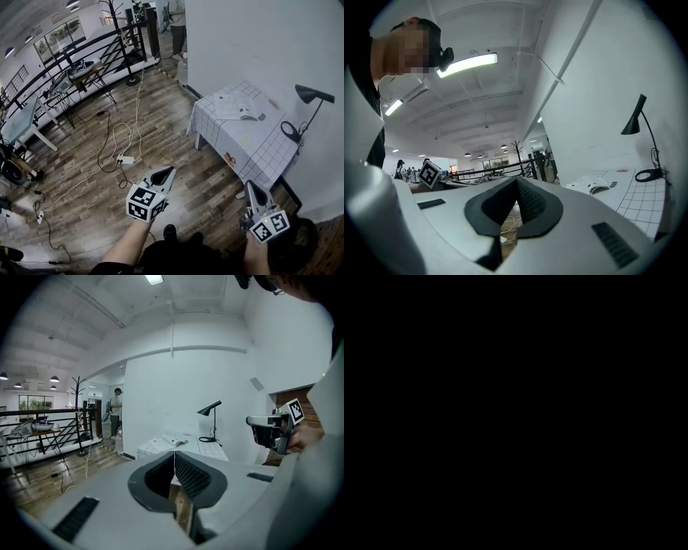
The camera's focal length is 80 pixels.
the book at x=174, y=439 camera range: 81 cm
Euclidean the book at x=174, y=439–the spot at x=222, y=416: 77 cm
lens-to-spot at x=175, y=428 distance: 125 cm
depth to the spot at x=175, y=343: 114 cm
